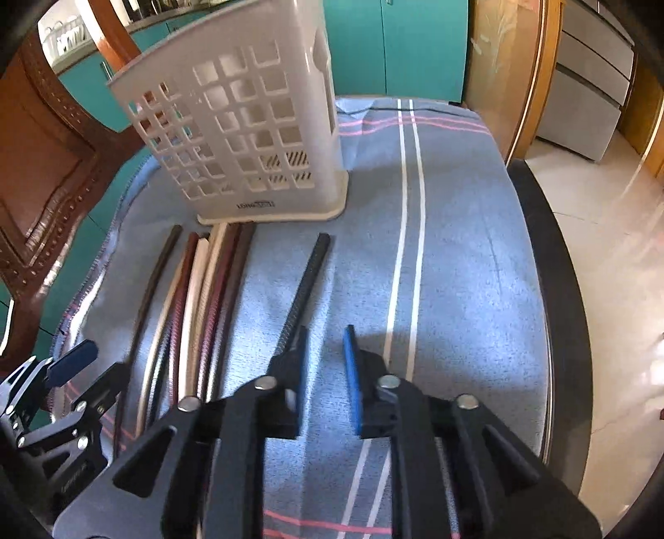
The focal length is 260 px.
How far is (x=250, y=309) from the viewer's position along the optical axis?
162mm

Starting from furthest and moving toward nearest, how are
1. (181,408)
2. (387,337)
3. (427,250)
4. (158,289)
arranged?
(158,289)
(427,250)
(387,337)
(181,408)

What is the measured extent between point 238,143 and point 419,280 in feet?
0.465

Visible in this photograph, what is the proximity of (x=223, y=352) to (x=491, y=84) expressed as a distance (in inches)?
49.36

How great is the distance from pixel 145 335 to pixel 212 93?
0.179 meters

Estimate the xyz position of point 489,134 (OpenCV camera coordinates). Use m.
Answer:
(0.170, -0.143, 0.204)

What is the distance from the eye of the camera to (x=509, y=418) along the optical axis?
0.300 ft

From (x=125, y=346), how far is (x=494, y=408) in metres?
0.263

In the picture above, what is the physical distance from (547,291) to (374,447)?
30.27 inches

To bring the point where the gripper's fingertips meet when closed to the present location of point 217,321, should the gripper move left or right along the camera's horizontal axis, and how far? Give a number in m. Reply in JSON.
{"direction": "left", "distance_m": 0.077}

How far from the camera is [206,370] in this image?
14.1 centimetres

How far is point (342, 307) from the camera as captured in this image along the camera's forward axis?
15.2 centimetres

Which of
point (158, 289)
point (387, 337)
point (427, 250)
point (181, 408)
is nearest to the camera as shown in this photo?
point (181, 408)

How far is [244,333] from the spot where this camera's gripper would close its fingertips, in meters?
0.060

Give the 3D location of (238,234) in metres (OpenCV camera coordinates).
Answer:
(-0.073, -0.028, 0.195)

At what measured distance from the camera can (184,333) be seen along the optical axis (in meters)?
0.151

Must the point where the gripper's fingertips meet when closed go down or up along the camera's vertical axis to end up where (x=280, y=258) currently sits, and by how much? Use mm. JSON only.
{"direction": "up", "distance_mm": 45}

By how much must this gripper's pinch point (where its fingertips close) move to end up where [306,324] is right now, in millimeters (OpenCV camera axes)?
(-14, -4, 22)

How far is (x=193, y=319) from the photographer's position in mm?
158

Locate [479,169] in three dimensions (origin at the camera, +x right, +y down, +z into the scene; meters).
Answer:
(0.129, -0.086, 0.178)

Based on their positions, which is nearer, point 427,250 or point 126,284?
point 427,250

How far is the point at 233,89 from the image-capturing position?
0.342ft

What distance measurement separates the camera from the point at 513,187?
16.3 cm

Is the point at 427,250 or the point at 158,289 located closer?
the point at 427,250

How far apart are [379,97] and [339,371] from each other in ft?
4.848

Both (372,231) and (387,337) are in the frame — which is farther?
(372,231)

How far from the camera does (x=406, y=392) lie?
7.2 cm
